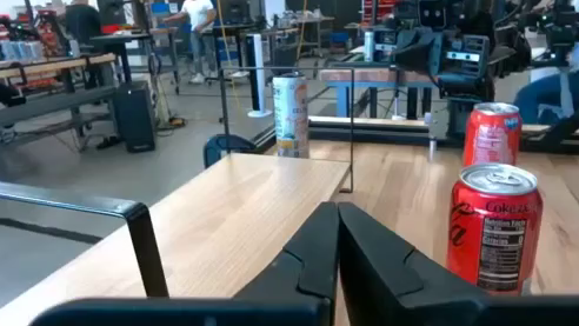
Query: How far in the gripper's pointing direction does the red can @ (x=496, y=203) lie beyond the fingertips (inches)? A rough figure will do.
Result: approximately 6 in
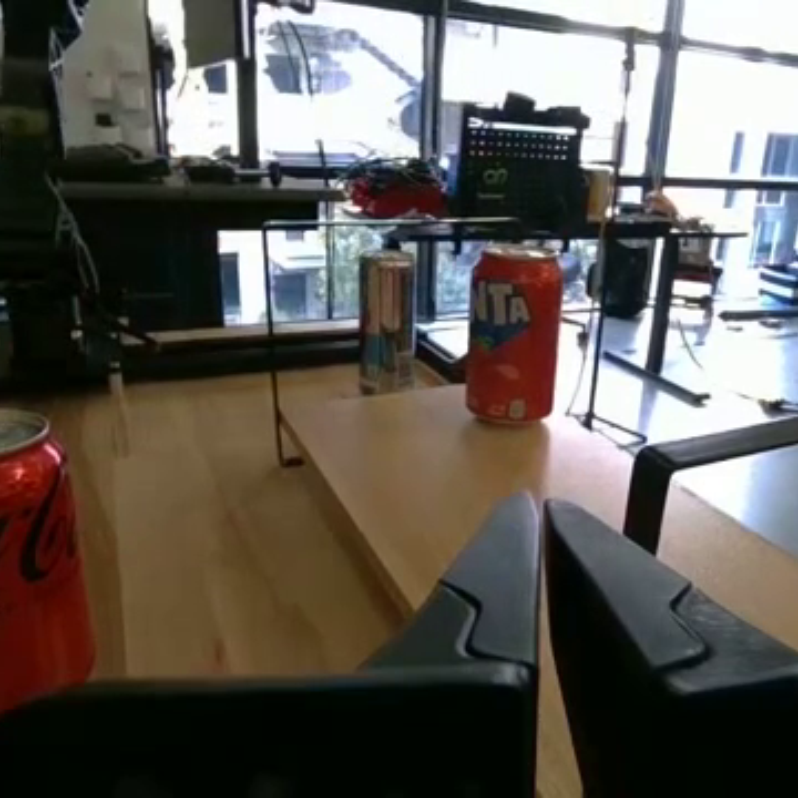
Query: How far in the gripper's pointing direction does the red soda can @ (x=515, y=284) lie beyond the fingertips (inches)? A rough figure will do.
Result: approximately 15 in
